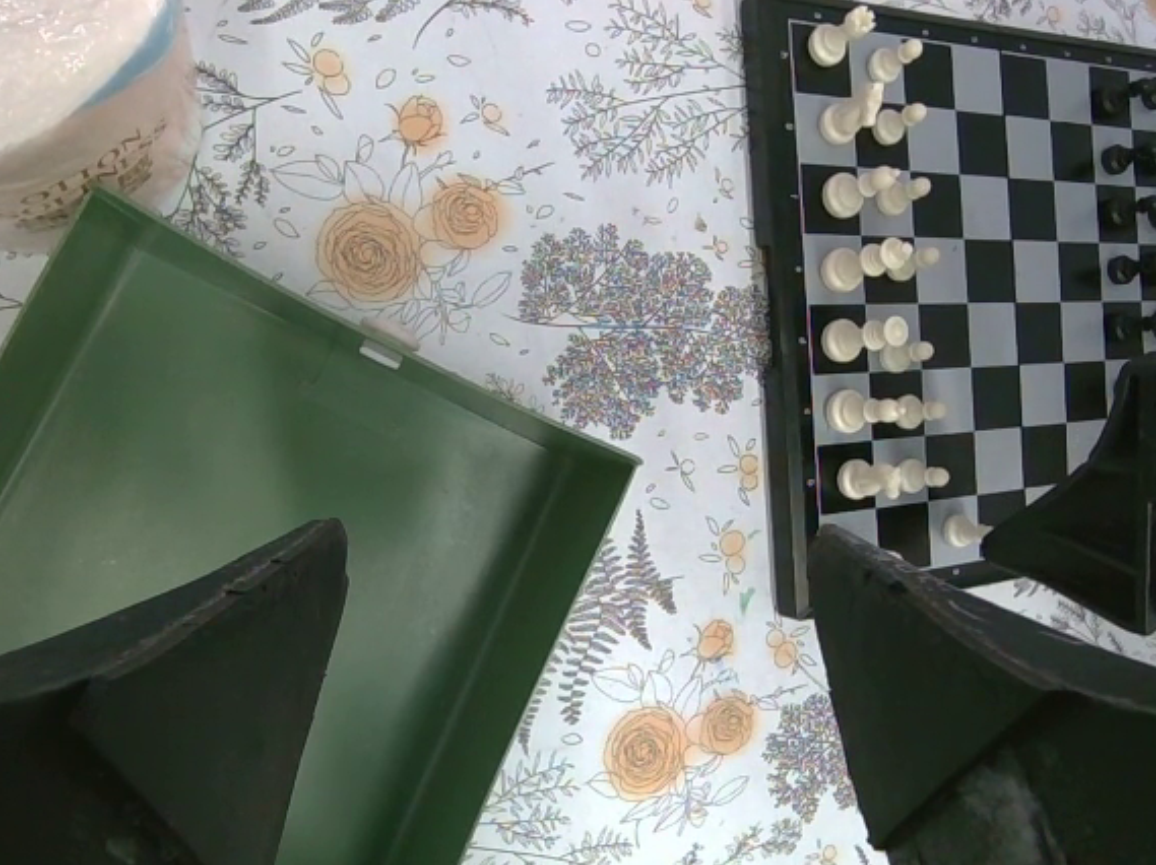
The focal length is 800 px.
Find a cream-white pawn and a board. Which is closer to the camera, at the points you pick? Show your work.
Cream-white pawn: pixel (829, 39), depth ≈ 34.9 cm
Board: pixel (1014, 303), depth ≈ 39.9 cm
Compare the depths: 34.9 < 39.9
Closer: cream-white pawn
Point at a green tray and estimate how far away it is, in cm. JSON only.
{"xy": [169, 411], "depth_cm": 27.4}
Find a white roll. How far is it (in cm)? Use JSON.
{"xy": [61, 74], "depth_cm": 17.2}
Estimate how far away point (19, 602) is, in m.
0.258
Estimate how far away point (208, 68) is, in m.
0.281
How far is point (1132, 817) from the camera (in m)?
0.061
